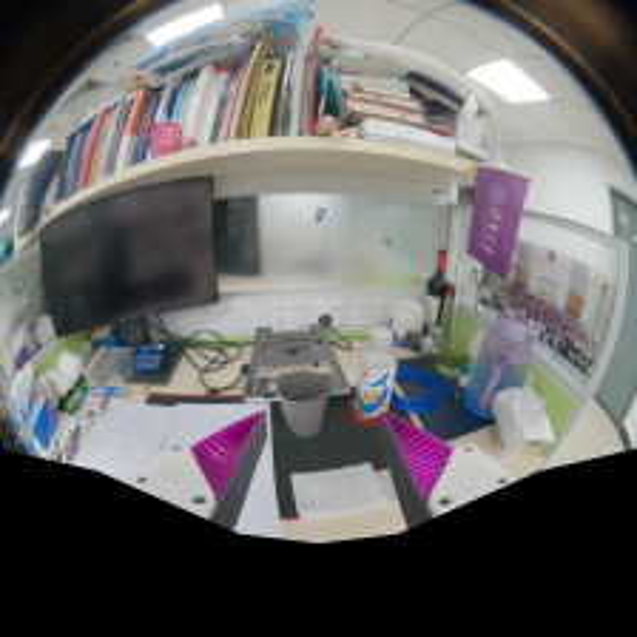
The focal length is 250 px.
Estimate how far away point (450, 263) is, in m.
0.655
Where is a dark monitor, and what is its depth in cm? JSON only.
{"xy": [129, 251], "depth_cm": 44.0}
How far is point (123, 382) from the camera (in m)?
0.441
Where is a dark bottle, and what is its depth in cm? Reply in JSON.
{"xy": [439, 294], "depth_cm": 63.9}
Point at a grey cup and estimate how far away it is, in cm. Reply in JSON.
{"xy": [305, 408], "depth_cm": 35.8}
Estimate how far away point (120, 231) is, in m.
0.409
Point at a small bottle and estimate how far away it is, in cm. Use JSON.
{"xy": [373, 385], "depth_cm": 39.8}
